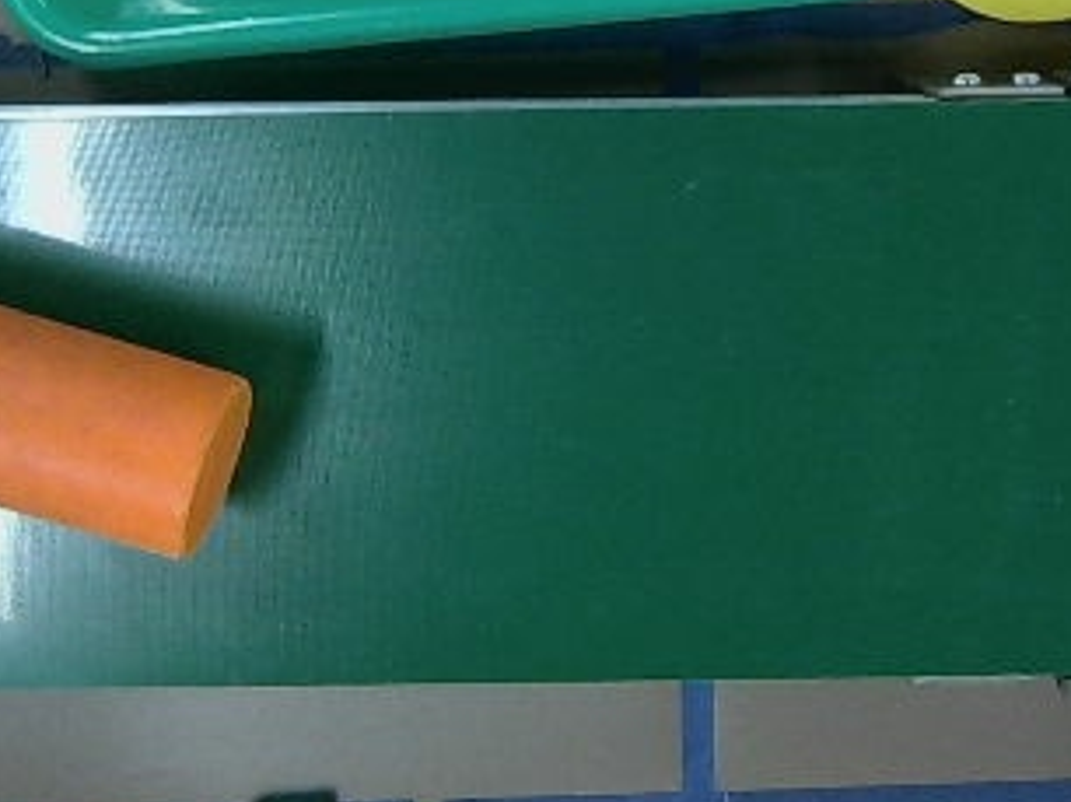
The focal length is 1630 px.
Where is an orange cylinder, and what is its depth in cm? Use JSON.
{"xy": [12, 408], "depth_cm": 38.7}
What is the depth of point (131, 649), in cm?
41.8
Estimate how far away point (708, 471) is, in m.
0.41
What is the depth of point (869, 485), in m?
0.41
